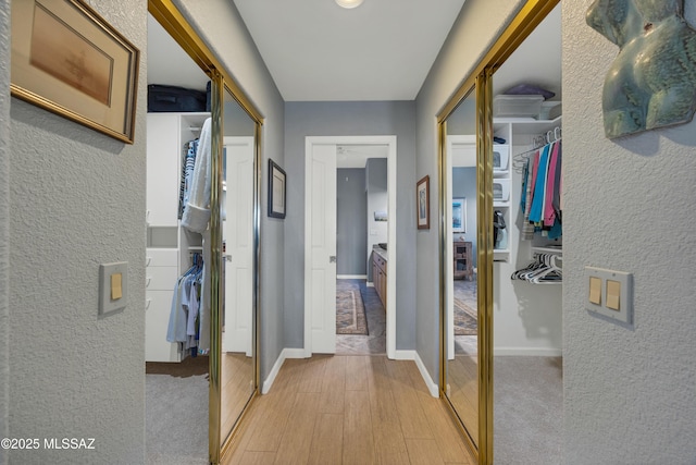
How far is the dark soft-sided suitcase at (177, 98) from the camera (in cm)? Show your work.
Edge pixels: (147, 98), (207, 98)
Actual size ≈ 30.9 cm
Size in pixels = 207 - 147 = 60 px
Focal length ≈ 290 px
Distance from the camera = focal length * actual size / size in pixels = 290 * 30.9 / 60 = 149.3 cm
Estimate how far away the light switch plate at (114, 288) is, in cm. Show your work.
Edge pixels: (113, 262), (112, 313)
Actual size ≈ 13.1 cm
Size in pixels = sqrt((113 - 112)^2 + (313 - 262)^2) = 51 px
Distance from the camera = focal length * actual size / size in pixels = 290 * 13.1 / 51 = 74.5 cm
